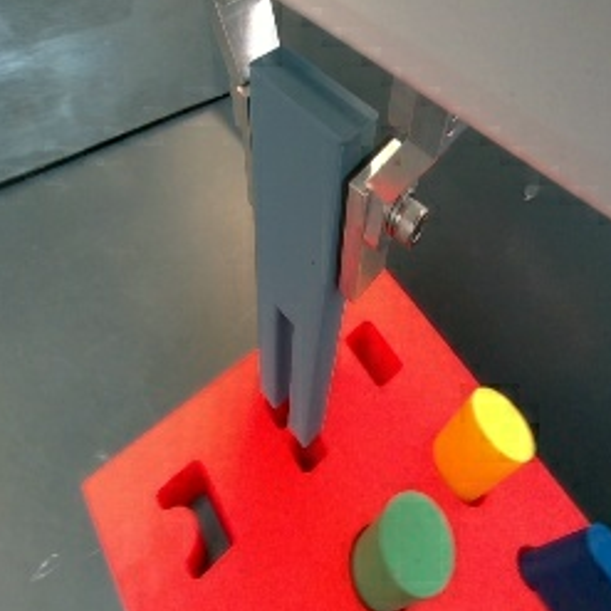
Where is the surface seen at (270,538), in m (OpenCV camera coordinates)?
(-0.019, 0.094, 0.206)

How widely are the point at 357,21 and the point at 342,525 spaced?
0.192m

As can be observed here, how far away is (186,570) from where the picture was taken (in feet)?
0.635

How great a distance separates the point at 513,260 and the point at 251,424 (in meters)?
0.210

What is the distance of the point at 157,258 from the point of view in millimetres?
339

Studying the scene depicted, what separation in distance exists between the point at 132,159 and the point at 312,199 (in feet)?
1.097

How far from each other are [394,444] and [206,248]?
210 millimetres

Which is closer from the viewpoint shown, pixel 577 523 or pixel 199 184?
pixel 577 523

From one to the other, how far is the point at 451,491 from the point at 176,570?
159 mm

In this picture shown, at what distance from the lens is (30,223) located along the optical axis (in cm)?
33.6

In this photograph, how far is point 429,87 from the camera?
7.4 centimetres

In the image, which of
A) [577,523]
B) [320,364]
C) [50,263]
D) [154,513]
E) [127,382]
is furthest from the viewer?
[50,263]

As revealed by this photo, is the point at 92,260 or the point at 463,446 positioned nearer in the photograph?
the point at 463,446

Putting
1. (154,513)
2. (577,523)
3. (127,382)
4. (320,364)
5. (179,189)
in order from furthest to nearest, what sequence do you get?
1. (179,189)
2. (127,382)
3. (577,523)
4. (154,513)
5. (320,364)

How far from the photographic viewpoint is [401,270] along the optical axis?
35.9 cm

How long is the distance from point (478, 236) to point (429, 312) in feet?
0.222

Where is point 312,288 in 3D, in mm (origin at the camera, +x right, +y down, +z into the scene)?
(3, -5, 143)

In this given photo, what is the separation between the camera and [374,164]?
0.356ft

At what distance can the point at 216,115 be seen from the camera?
17.30 inches

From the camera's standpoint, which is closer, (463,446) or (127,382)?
(463,446)

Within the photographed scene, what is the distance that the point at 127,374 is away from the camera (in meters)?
0.288

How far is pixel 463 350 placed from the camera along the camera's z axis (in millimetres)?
330

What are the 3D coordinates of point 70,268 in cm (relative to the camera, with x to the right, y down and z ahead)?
(-20.0, -2.4, 32.1)
